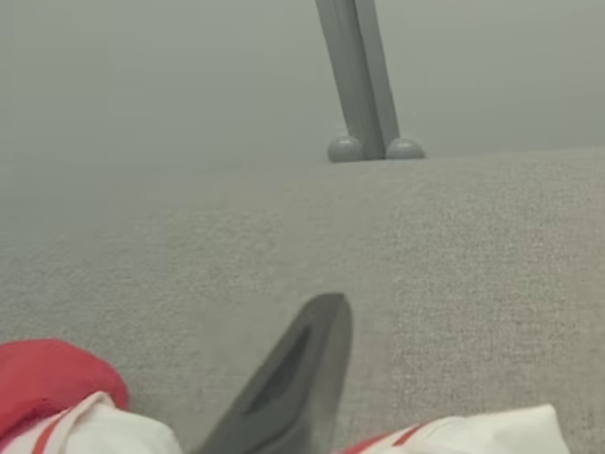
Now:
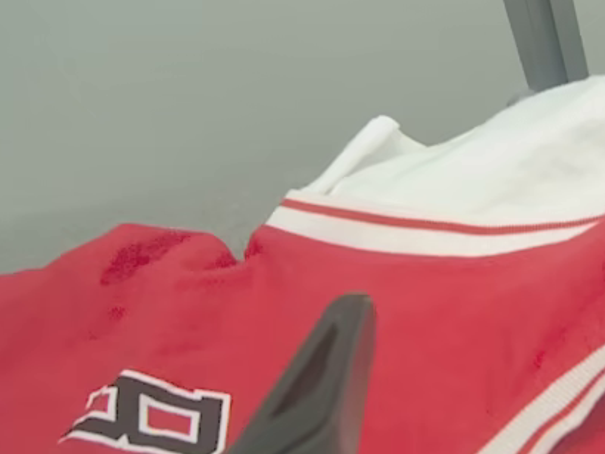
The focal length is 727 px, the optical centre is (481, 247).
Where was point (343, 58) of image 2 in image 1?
[182, 95]
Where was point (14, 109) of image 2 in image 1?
out of view
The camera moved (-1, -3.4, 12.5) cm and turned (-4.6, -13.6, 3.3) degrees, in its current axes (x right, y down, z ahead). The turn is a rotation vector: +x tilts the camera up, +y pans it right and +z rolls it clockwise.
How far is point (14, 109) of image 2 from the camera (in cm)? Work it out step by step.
In image 1: out of view, so can't triangulate
Estimated depth ≈ 81.0 cm
